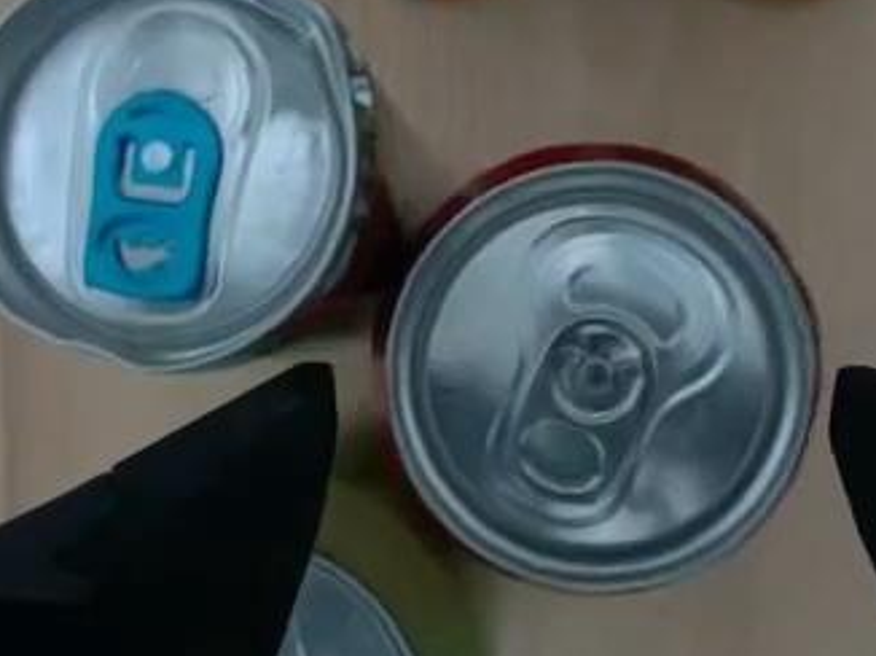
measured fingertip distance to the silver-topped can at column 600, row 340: 1.0 centimeters
